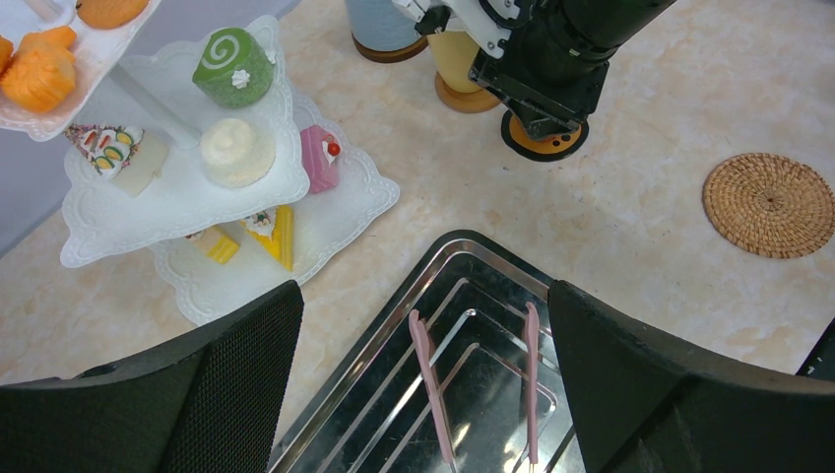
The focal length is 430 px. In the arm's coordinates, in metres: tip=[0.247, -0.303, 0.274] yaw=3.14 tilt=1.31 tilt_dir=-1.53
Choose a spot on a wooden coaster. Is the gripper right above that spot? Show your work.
Wooden coaster: at (766, 196)
Spot straight below the gripper: (471, 378)
Offset right in the picture ≈ 0.283 m
Offset up in the picture ≈ 0.154 m
Picture right, in the arm's axes = (cos(yaw), sin(yaw)) = (cos(3.14), sin(3.14)) = (-1.000, 0.002)
Picture up, in the arm's axes = (-sin(yaw), cos(yaw)) = (-0.002, -1.000)
Move = offset right * picture right + offset up * picture up = 0.283 * (-1.000, 0.002) + 0.154 * (-0.002, -1.000) = (-0.283, -0.153) m
Goal = tip + move = (0.247, -0.303) + (-0.283, -0.153) = (-0.036, -0.456) m
Distance to move = sqrt((-0.283)^2 + (-0.153)^2) = 0.322 m
Lined up (within 0.02 m)? 0.322 >= 0.02, so no
